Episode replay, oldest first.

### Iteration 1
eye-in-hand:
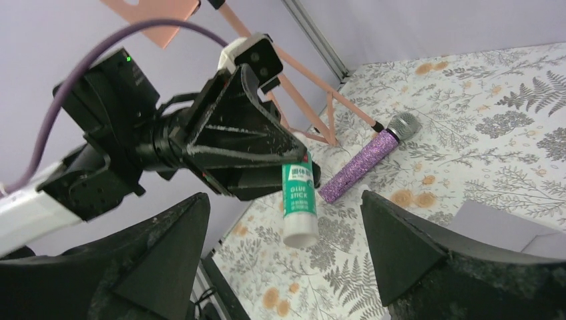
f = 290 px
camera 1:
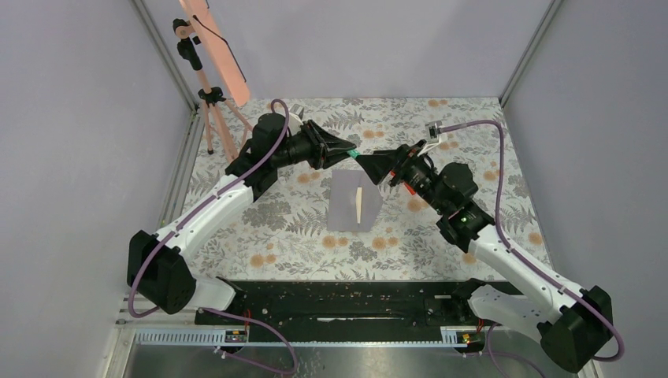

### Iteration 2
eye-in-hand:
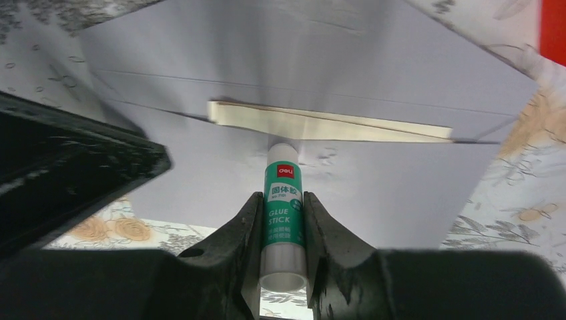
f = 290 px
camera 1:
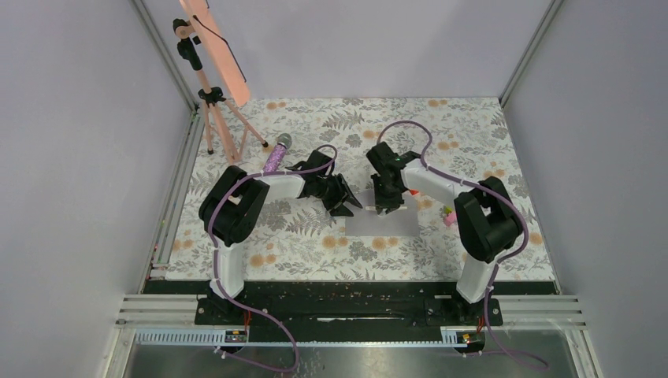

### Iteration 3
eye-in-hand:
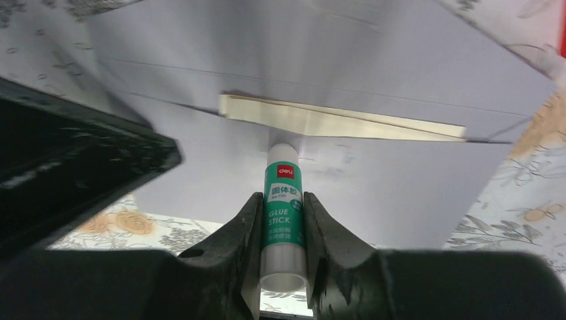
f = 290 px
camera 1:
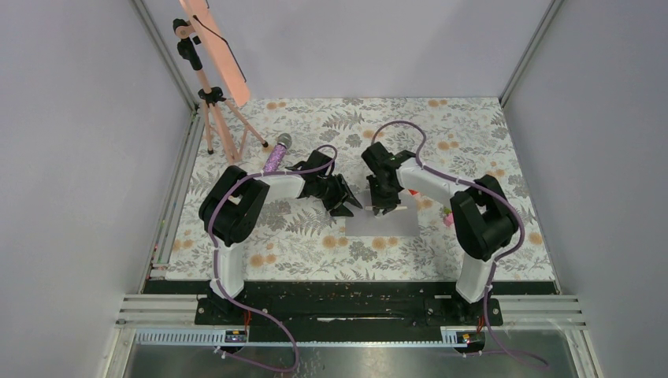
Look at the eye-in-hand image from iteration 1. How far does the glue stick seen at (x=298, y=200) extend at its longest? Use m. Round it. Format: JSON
{"answer_m": 0.05}
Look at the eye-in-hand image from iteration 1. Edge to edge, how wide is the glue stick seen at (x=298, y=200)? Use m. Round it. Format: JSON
{"answer_m": 0.02}
